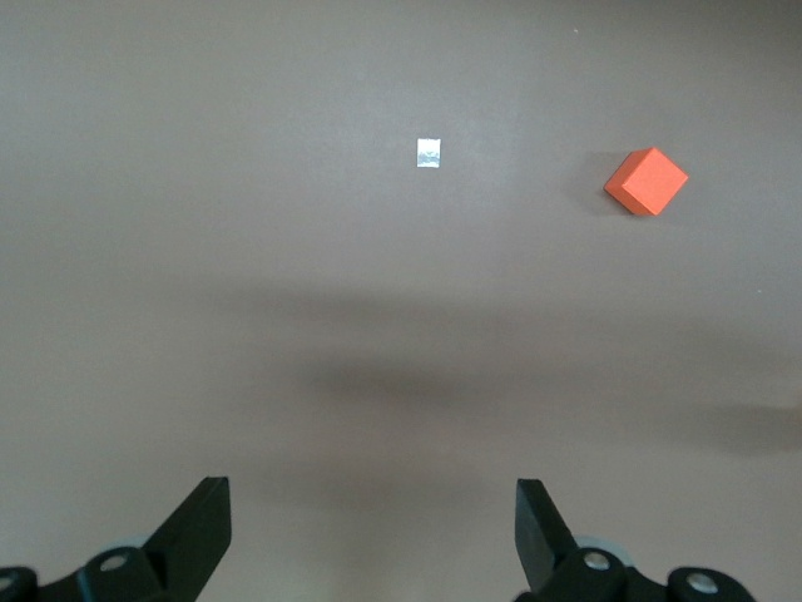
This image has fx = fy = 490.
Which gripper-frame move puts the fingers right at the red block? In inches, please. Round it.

Right by 10 inches, then up by 6 inches, then forward by 13 inches

